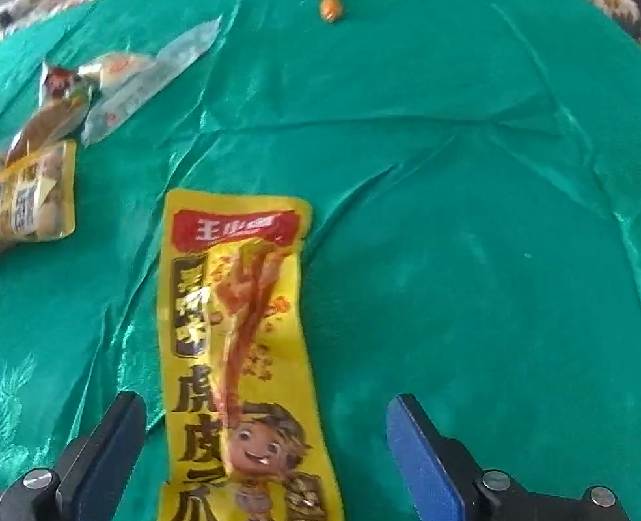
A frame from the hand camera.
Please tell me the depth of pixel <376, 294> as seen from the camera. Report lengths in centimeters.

16.6 centimeters

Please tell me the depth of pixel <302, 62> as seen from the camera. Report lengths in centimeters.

26.1 centimeters

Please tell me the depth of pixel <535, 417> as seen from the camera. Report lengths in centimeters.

13.5 centimeters

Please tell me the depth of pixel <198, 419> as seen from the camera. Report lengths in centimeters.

13.4 centimeters

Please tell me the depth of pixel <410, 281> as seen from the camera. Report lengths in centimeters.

16.9 centimeters

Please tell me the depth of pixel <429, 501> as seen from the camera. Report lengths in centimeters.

7.8 centimeters

